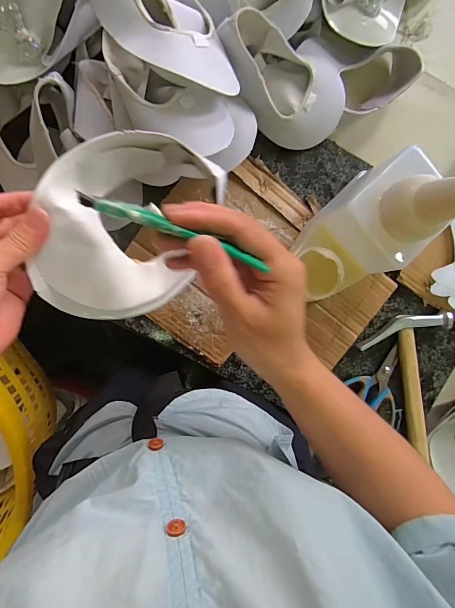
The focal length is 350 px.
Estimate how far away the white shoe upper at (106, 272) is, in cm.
29.4
